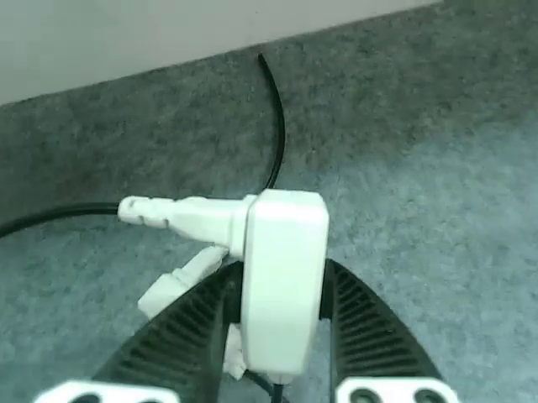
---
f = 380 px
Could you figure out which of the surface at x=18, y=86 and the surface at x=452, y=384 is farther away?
the surface at x=18, y=86
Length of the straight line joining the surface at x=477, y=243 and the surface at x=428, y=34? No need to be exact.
roughly 15 cm
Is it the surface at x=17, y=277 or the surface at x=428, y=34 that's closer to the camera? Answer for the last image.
the surface at x=17, y=277
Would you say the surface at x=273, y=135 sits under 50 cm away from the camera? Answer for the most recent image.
yes
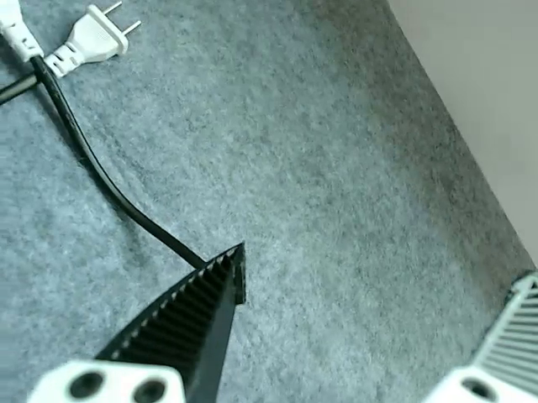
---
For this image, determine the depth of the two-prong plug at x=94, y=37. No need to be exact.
roughly 18 cm
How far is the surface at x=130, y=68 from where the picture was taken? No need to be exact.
roughly 20 cm
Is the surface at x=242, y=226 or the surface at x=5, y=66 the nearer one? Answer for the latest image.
the surface at x=5, y=66
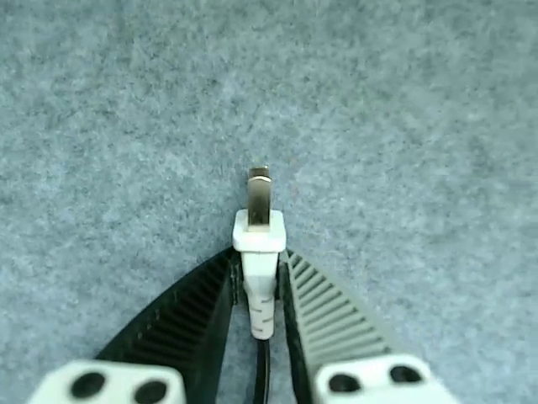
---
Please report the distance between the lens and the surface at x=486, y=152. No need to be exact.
roughly 11 cm
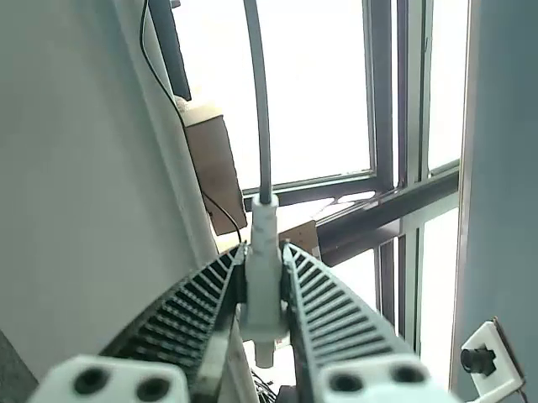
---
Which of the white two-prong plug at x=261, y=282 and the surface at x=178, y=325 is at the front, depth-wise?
the surface at x=178, y=325
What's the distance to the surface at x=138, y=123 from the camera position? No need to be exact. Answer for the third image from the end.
roughly 19 cm
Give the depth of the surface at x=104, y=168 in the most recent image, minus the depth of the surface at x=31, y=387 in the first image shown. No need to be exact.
24 cm
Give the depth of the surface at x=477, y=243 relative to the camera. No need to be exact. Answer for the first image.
roughly 21 cm
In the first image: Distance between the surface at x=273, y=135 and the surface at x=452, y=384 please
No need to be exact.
roughly 17 cm
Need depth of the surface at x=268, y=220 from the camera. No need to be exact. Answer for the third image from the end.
roughly 22 cm
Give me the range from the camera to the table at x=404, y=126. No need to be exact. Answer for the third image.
roughly 11 cm
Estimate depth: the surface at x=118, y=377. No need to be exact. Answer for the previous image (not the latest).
roughly 7 cm
